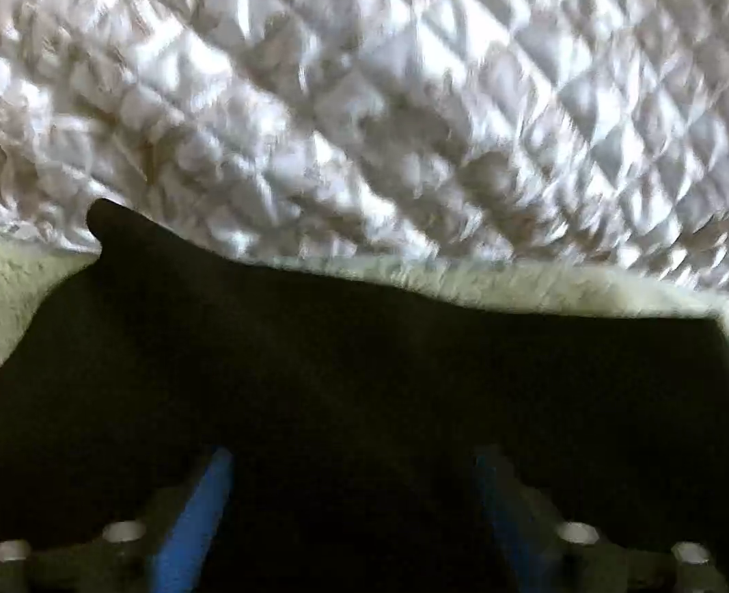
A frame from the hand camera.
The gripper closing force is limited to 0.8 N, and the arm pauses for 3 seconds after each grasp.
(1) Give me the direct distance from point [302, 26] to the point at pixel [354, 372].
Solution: 13.3 cm.
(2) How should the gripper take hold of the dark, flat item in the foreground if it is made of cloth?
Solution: Pinch it gently at a raised edge or corner and lift slowly so that the material does not slip or bunch.
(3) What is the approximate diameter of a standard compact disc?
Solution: About 12 centimetres
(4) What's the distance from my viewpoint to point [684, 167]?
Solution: 18.1 cm.
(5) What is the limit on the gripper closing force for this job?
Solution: 0.8 N
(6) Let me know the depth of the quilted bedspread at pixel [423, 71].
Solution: 15.5 cm.
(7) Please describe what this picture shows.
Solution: A dark, flat item, apparently cloth, lies on a pale greenish surface in front of a shiny, quilted, light-coloured fabric, with blurred gripper fingers with blue parts visible at the bottom.
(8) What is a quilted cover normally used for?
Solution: Covering a bed and providing warmth
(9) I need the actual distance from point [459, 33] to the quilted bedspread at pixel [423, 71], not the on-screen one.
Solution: 2.4 cm.
